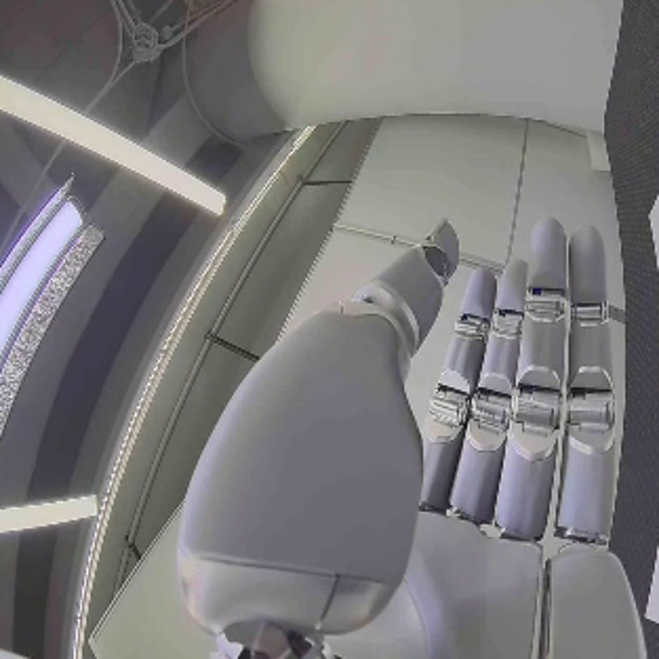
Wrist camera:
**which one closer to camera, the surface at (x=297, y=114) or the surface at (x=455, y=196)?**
the surface at (x=455, y=196)

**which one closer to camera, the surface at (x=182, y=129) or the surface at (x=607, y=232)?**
the surface at (x=607, y=232)

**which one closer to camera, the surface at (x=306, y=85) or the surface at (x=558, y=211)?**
the surface at (x=558, y=211)

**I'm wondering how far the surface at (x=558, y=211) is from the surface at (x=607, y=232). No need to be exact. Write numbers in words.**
twenty-five centimetres

